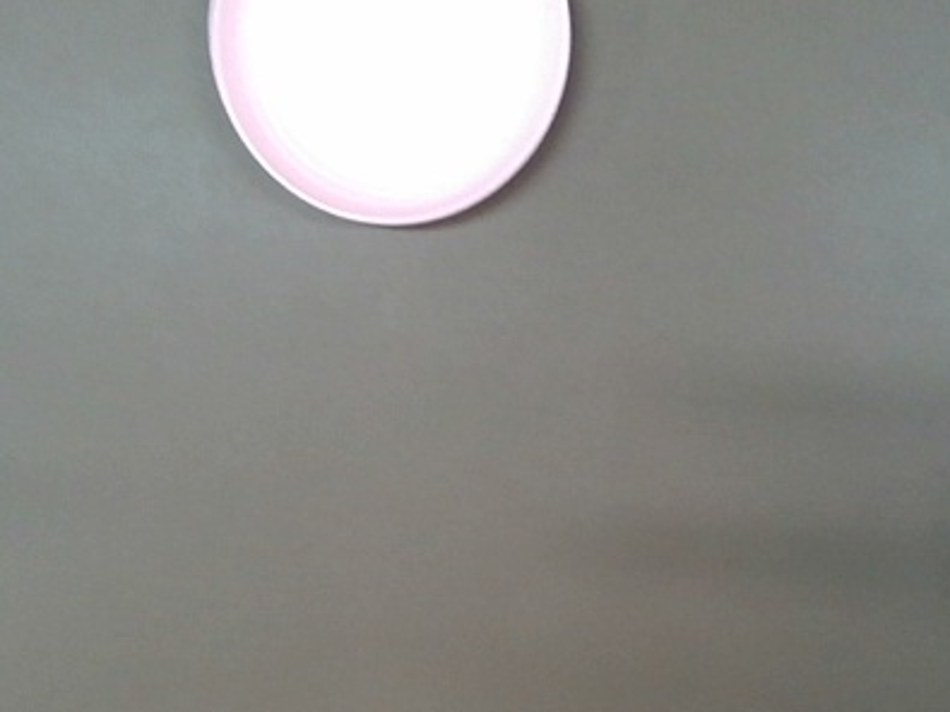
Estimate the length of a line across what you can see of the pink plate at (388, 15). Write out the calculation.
Real size ~ 19.8 cm
Edge pixels: (212, 54), (568, 54)
Size in the image = 568 - 212 = 356 px
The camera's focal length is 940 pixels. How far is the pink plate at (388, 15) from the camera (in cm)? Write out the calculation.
Distance = focal length * real size / size in the image = 940 * 19.8 / 356 = 52.3 cm
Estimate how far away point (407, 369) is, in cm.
57.2
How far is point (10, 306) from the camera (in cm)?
57.6
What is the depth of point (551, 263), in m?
0.555
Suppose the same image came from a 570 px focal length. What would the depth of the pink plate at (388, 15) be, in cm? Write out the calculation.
Distance = focal length * real size / size in the image = 570 * 19.8 / 356 = 31.7 cm
